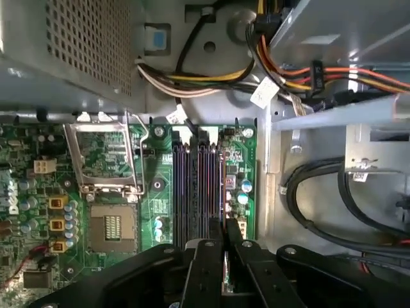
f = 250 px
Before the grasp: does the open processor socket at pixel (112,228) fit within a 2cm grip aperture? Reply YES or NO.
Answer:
NO
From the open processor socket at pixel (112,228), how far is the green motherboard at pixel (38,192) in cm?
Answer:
6.7cm
